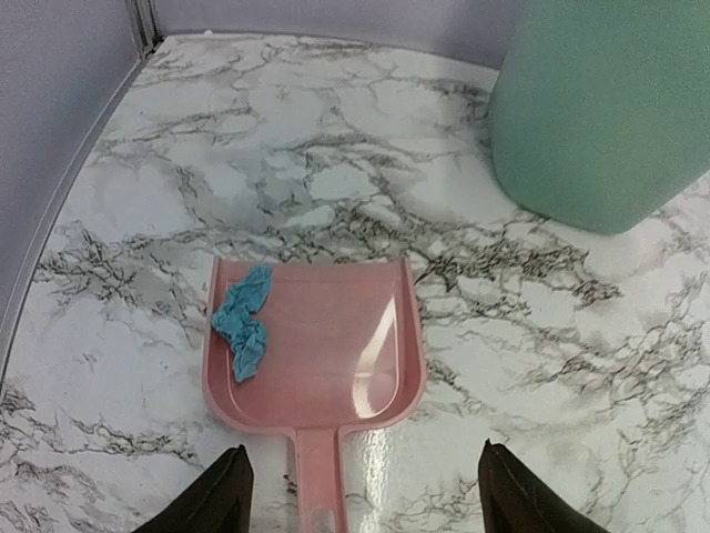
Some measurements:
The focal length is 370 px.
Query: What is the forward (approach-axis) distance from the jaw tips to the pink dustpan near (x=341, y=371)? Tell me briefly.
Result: 136mm ahead.
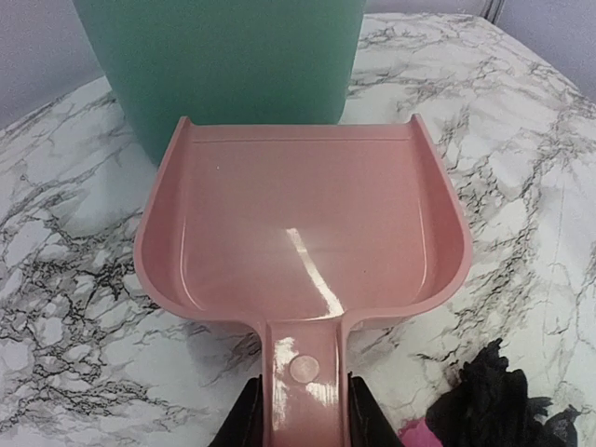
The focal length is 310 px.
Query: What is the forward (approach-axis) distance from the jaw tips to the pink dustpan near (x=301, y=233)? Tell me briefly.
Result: 71mm ahead.
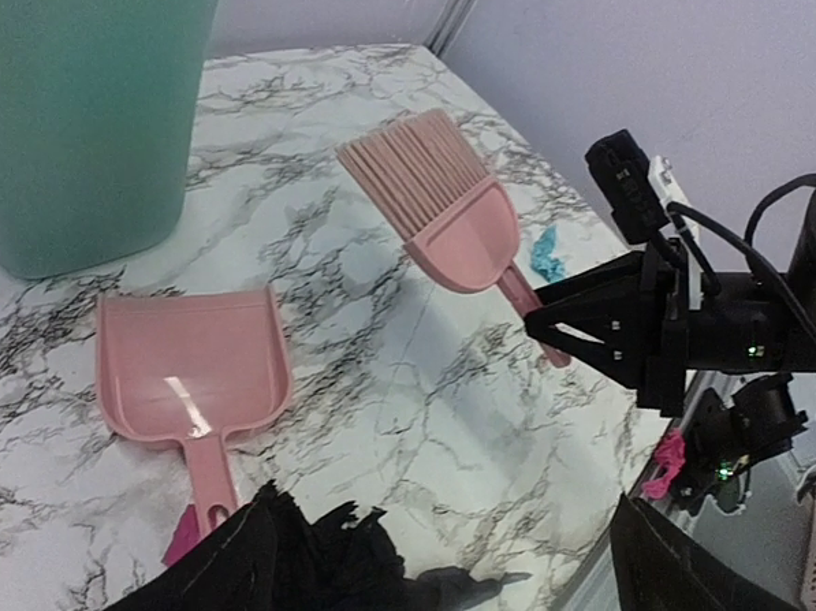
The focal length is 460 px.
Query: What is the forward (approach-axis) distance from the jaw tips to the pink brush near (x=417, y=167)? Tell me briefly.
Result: 212mm ahead.
